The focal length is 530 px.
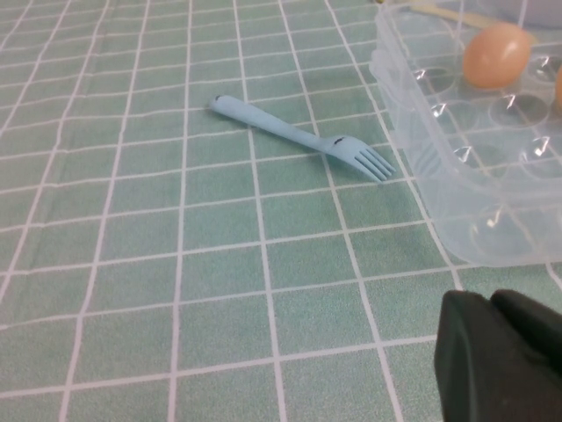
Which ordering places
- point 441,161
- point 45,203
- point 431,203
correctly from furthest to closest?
1. point 45,203
2. point 431,203
3. point 441,161

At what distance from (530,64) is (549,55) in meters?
0.021

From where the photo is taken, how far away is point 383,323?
0.266 meters

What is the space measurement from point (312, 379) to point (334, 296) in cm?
5.0

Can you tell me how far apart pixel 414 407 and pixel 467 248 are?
9.5 centimetres

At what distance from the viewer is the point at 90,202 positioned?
14.37 inches

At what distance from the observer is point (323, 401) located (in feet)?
0.781

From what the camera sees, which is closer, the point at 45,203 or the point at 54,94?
the point at 45,203

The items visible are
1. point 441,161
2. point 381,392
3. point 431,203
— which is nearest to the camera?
point 381,392

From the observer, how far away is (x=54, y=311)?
295 mm

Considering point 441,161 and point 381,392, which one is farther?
point 441,161

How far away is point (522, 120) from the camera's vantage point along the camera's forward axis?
384 millimetres

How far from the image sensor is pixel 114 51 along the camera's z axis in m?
0.545

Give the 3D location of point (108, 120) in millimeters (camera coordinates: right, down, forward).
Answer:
(-144, -79, 444)

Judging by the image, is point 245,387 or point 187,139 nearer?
point 245,387

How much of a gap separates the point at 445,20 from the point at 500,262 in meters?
0.285

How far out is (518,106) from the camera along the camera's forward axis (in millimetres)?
395

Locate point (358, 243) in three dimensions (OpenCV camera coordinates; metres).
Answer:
(0.044, 0.016, 0.310)

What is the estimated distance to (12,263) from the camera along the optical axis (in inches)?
12.90

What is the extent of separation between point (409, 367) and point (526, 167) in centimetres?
17.4

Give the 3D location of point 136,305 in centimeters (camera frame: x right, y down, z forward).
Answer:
(-8.0, 4.9, 29.2)

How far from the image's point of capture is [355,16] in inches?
21.72

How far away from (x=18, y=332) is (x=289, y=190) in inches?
7.02
